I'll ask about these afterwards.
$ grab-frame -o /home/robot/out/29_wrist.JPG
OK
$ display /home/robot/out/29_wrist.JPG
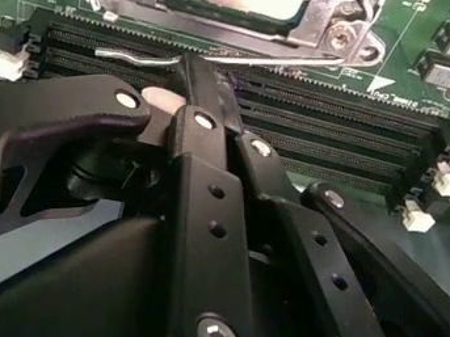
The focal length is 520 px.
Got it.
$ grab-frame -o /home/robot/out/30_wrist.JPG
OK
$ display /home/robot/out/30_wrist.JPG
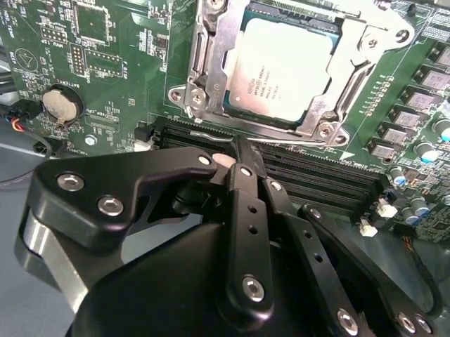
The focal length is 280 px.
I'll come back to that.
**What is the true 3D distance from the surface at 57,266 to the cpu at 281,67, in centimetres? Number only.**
11.6

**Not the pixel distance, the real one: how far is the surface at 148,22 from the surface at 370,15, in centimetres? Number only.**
9.9

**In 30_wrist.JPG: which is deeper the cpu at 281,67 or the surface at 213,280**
cpu at 281,67

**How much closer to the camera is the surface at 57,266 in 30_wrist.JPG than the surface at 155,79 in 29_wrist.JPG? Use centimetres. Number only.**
10.6

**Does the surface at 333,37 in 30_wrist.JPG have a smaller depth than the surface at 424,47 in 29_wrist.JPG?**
Yes.

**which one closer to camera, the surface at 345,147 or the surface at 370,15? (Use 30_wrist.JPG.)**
surface at 370,15

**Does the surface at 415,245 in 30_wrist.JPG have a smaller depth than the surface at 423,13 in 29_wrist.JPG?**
No.

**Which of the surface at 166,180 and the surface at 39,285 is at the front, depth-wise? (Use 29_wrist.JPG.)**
surface at 39,285

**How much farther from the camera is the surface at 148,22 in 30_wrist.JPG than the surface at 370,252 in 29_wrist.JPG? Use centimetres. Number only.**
2.1

